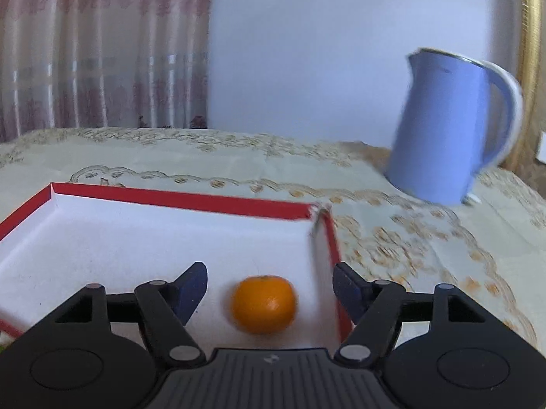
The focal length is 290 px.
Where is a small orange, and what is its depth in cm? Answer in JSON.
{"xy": [264, 304], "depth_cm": 16.7}
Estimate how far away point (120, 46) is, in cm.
82.6
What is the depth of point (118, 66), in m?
0.853
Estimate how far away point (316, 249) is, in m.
0.262
